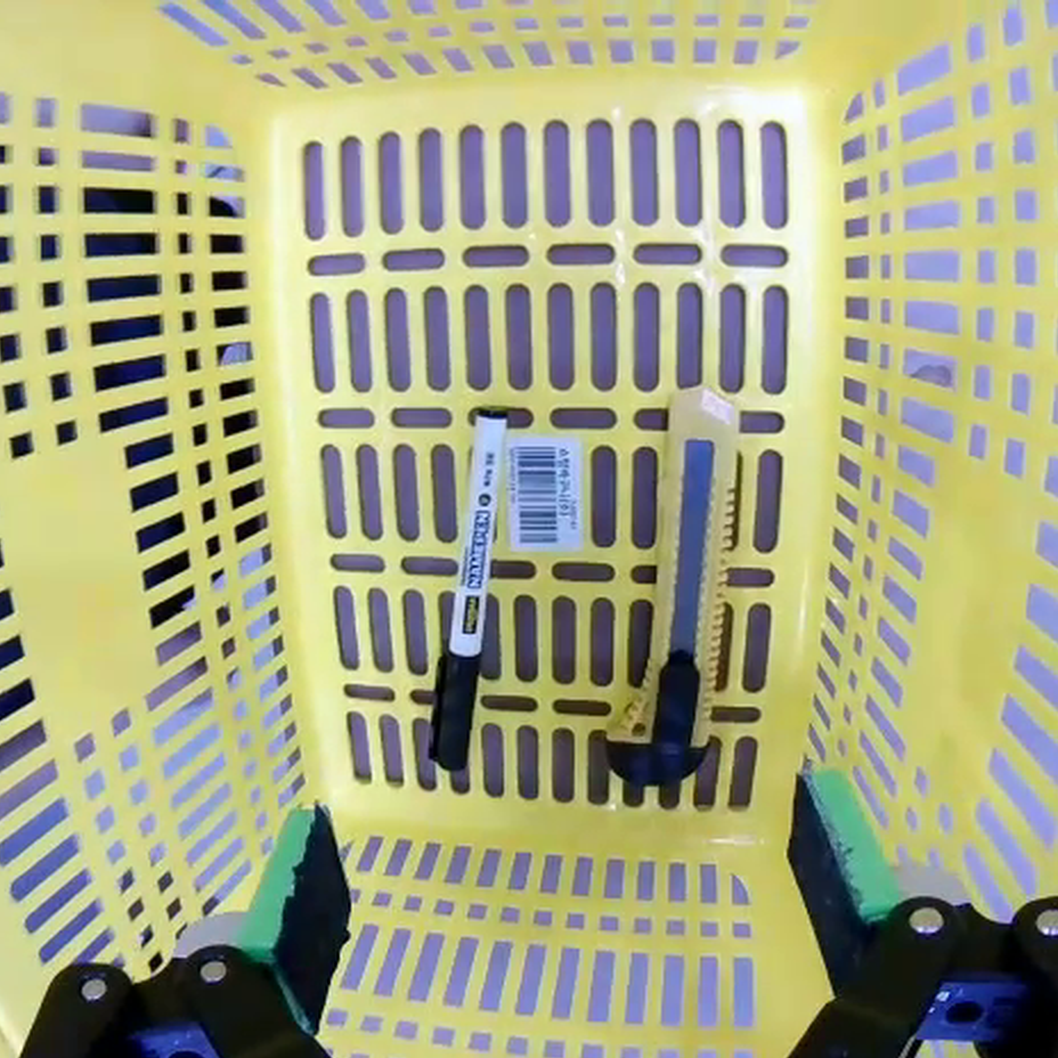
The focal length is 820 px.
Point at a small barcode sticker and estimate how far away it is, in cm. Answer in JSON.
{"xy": [543, 466], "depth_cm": 28.3}
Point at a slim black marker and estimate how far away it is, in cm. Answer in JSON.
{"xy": [457, 682], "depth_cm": 30.4}
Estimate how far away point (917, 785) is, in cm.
19.4
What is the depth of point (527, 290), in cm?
26.7
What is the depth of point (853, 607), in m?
0.24
